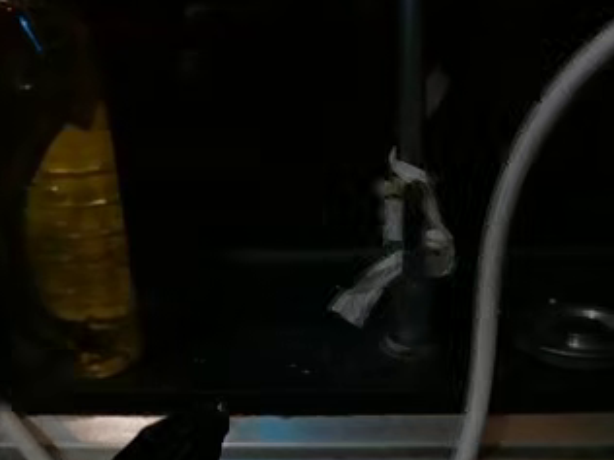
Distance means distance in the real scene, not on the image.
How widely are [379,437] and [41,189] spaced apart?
238mm

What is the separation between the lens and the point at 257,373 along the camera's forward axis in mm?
476

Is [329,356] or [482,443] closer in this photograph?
[482,443]

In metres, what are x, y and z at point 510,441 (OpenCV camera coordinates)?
(0.114, 0.119, 0.429)

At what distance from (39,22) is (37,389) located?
20.6 centimetres

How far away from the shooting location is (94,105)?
0.450 metres

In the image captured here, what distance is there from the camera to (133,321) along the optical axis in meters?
0.485

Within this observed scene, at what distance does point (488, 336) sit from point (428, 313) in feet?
0.128

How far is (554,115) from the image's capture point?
0.352m

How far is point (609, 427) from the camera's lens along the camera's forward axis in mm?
428

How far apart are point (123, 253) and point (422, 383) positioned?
189mm

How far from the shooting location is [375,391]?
0.451 m

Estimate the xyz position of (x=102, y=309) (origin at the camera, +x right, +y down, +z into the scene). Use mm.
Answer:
(-121, 48, 480)

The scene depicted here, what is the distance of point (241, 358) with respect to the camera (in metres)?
0.493

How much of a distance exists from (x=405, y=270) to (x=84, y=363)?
0.673ft

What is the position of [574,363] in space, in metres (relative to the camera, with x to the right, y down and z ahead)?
(0.159, 0.079, 0.454)

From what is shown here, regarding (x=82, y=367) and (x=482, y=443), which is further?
(x=82, y=367)

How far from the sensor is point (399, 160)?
0.447 m

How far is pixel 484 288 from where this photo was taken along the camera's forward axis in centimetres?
40.9

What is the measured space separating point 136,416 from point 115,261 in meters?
0.091
